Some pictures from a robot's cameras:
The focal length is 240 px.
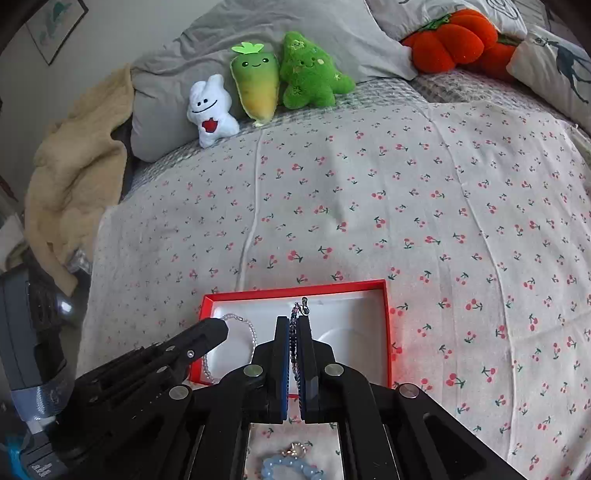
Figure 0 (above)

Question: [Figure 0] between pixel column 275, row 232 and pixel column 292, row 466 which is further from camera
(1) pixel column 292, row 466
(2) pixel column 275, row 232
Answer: (2)

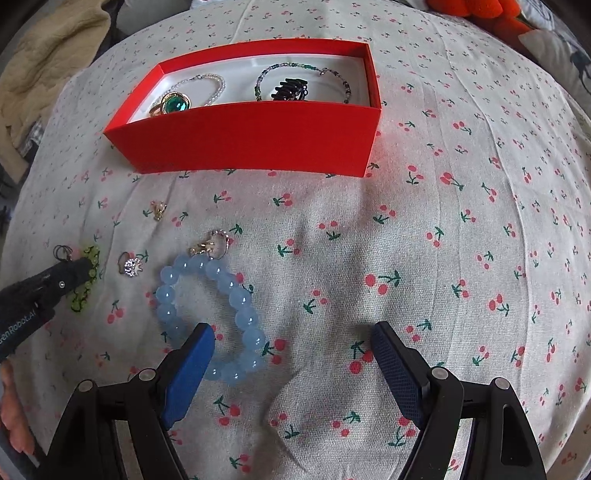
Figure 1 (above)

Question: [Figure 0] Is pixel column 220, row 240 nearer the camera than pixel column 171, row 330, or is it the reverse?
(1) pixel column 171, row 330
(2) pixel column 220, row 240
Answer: (1)

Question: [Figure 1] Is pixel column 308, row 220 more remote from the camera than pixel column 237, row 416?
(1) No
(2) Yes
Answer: (2)

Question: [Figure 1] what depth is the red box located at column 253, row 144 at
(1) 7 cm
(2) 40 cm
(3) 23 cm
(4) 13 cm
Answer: (4)

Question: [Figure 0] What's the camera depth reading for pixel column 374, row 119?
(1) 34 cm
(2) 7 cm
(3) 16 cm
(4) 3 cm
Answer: (1)

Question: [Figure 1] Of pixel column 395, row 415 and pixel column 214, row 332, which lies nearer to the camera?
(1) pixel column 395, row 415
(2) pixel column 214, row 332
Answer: (1)

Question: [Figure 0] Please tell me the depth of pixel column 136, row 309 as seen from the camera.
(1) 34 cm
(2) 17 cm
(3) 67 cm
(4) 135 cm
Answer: (1)

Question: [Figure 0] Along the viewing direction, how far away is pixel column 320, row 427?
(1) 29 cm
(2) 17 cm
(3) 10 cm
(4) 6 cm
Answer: (2)

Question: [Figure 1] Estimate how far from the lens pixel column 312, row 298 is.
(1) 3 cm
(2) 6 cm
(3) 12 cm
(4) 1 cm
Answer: (3)

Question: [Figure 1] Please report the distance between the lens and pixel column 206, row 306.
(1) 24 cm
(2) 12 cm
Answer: (2)

